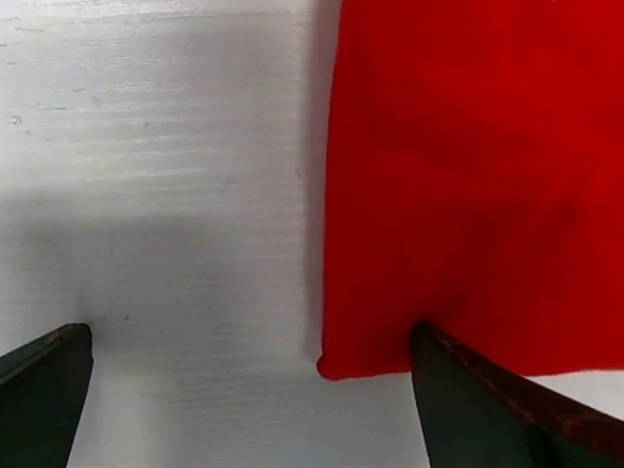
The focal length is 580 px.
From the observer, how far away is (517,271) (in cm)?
14.8

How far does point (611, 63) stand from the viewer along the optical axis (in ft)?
0.432

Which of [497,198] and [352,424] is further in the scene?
[352,424]

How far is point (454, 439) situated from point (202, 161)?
3.16 inches

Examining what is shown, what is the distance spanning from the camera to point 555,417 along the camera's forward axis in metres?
0.086

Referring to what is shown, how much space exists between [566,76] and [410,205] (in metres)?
0.043

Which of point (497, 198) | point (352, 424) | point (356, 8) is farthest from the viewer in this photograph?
point (352, 424)

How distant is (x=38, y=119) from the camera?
123 millimetres

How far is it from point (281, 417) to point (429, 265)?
61mm

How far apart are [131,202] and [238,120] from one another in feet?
0.103

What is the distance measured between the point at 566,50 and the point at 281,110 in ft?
0.204

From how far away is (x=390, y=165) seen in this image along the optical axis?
134mm

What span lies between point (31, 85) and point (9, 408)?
2.65 inches

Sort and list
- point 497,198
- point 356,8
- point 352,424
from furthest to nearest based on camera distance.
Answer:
point 352,424
point 497,198
point 356,8

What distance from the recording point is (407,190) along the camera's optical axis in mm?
137

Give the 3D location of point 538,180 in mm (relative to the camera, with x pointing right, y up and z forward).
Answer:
(53, 12, 140)

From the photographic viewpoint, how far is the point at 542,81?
0.431ft

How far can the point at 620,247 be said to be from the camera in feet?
0.489

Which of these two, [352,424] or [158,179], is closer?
[158,179]

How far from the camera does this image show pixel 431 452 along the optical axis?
0.428ft

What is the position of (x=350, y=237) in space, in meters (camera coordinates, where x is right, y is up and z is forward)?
(0.009, -0.001, 0.140)

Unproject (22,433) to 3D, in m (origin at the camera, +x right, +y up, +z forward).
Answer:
(-0.057, -0.039, 0.106)

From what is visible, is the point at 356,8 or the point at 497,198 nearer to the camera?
the point at 356,8
